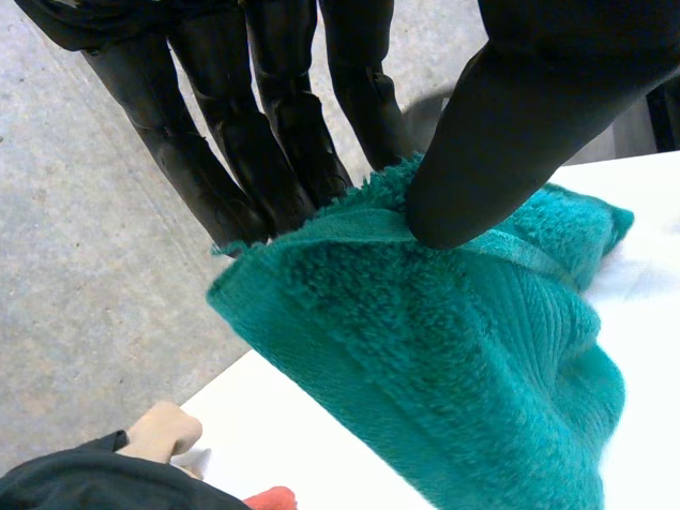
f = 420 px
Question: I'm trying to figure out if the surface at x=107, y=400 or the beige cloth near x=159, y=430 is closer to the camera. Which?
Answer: Looks like the beige cloth near x=159, y=430.

